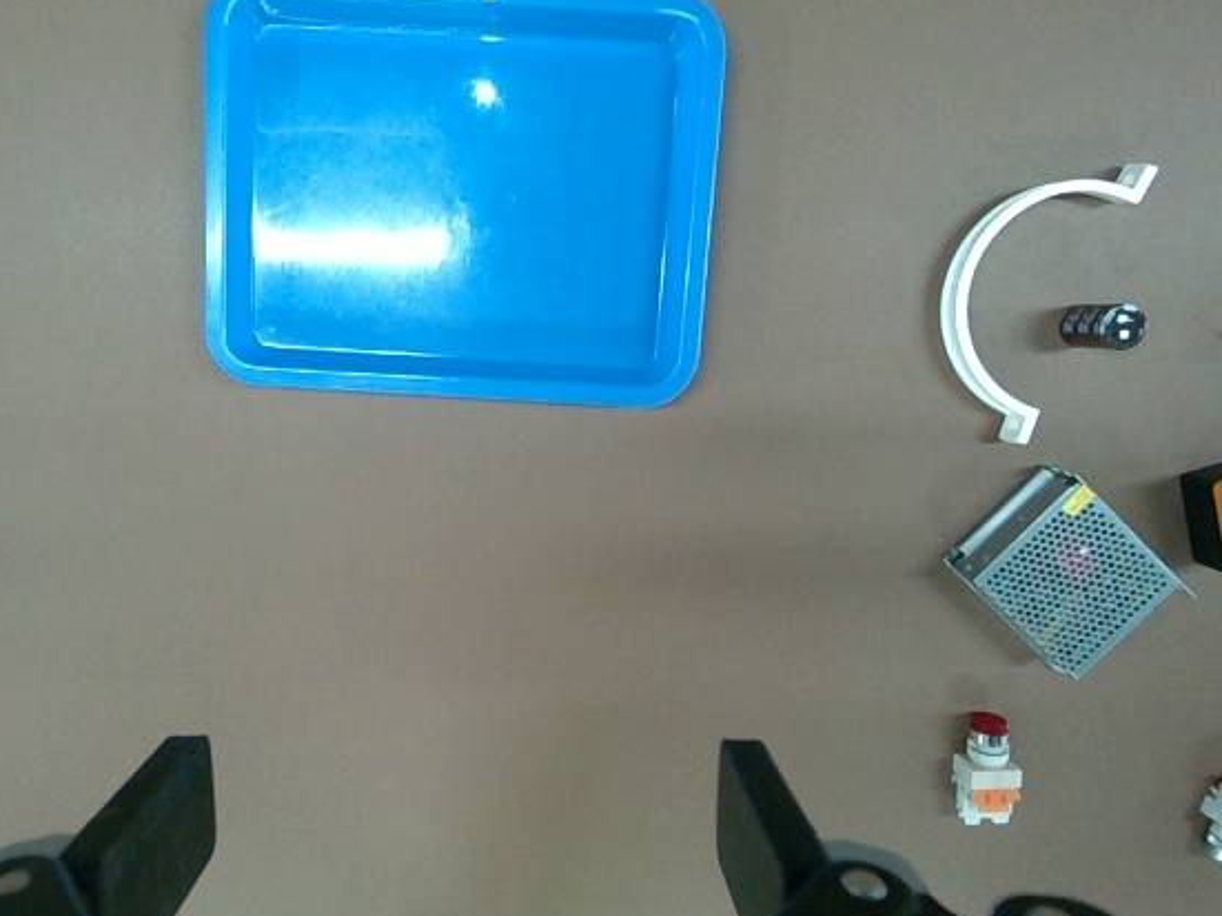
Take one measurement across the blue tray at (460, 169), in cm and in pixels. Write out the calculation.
Actual span ≈ 33.1 cm
Edges: (207, 173), (710, 202)
Span in pixels = √((710 - 207)² + (202 - 173)²) = 504 px
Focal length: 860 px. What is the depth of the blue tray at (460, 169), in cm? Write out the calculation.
Distance = focal length · actual span / span in pixels = 860 · 33.1 / 504 = 56.5 cm
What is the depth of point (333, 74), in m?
0.57
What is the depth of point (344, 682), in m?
0.65
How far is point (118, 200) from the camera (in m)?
0.59
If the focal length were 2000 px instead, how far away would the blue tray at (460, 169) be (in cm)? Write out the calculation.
Distance = focal length · actual span / span in pixels = 2000 · 33.1 / 504 = 131.3 cm
